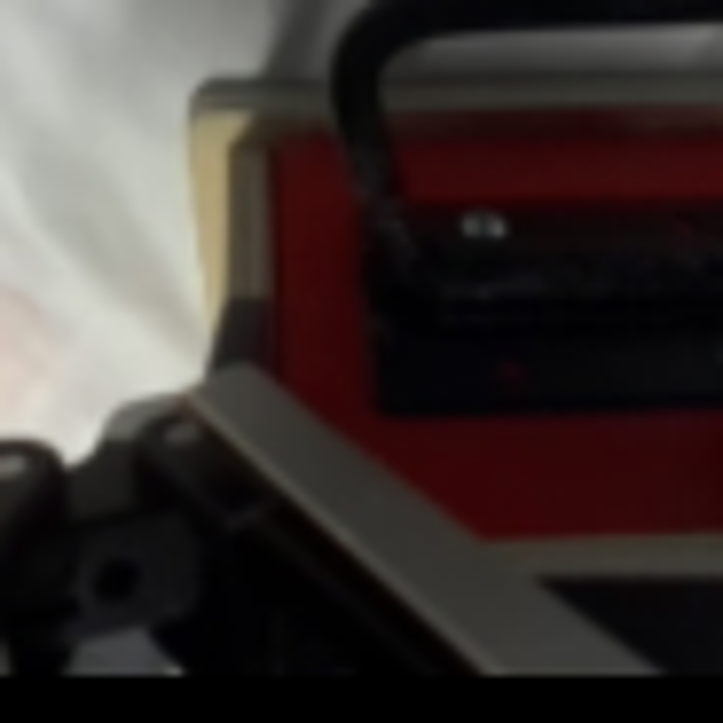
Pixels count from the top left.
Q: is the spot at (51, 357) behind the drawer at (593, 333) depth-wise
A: Yes
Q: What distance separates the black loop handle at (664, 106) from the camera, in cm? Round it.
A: The camera is 19 cm from the black loop handle at (664, 106).
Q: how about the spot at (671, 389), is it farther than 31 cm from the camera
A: No
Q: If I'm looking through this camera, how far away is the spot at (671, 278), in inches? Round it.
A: Roughly 6 in from the viewpoint.
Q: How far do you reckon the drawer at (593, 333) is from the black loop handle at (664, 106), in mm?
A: roughly 63 mm
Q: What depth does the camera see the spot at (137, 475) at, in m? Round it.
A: It's about 0.11 m away.
